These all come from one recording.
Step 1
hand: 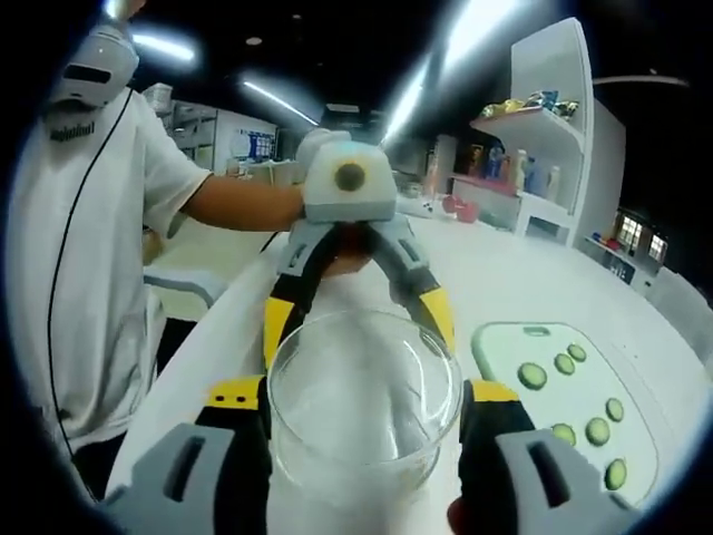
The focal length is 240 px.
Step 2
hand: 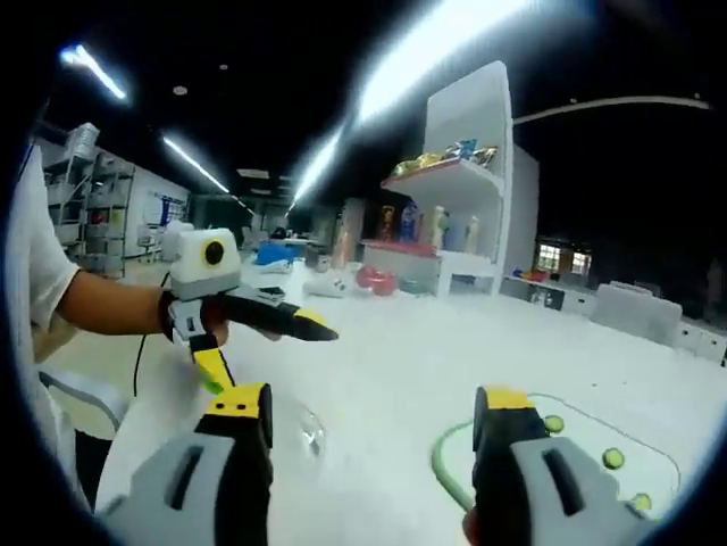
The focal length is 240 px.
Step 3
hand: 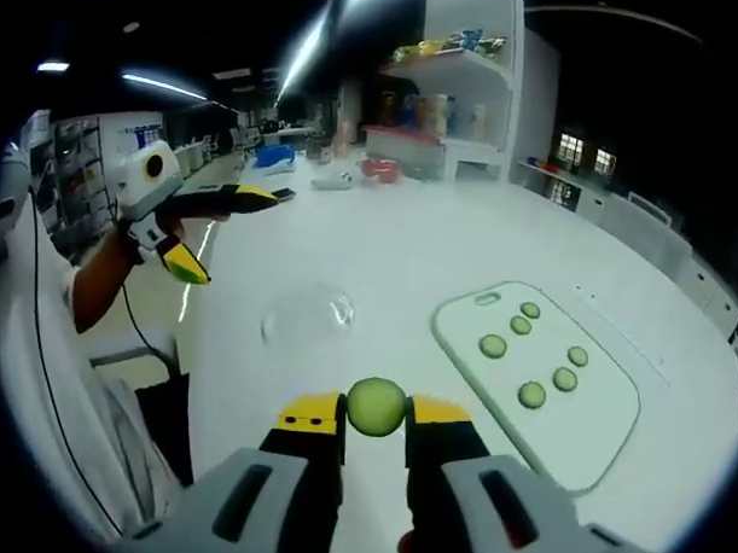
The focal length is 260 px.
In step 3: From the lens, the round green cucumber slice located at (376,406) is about 11.2 cm away.
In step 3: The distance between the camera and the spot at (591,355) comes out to 22.1 cm.
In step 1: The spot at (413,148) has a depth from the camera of 587.4 cm.
